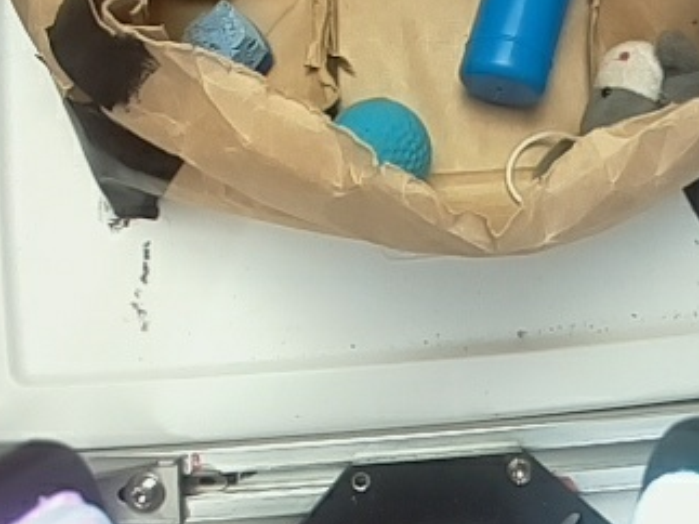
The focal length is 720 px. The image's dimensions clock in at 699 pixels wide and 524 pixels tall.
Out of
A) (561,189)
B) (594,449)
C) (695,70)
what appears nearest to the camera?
(561,189)

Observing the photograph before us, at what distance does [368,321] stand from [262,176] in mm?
127

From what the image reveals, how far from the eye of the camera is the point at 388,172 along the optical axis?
17.2cm

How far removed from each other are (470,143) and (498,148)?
0.012 m

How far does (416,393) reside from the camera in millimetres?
295

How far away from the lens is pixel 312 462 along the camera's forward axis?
295 mm

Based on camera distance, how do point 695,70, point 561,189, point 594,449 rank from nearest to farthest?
point 561,189 < point 695,70 < point 594,449

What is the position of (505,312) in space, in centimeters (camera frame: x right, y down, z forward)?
(6.4, 2.1, 29.6)

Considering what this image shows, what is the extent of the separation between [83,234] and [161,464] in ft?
0.334

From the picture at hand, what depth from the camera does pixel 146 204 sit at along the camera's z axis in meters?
0.299

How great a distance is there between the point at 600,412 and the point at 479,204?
3.90 inches

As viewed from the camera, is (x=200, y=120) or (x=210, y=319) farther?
(x=210, y=319)

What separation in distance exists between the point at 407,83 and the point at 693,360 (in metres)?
0.165

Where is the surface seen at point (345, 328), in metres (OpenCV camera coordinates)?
(-0.002, 0.027, 0.298)

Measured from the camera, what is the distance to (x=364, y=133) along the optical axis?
0.268 metres

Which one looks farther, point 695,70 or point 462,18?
point 462,18

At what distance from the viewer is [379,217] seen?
0.178m

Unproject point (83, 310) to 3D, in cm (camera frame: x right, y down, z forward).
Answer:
(-11.3, 2.1, 30.3)

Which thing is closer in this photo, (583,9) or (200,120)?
(200,120)

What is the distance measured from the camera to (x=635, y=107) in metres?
0.249

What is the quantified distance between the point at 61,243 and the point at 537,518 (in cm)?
22.1

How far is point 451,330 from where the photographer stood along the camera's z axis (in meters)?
0.296

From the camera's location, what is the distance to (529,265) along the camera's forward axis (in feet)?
0.972
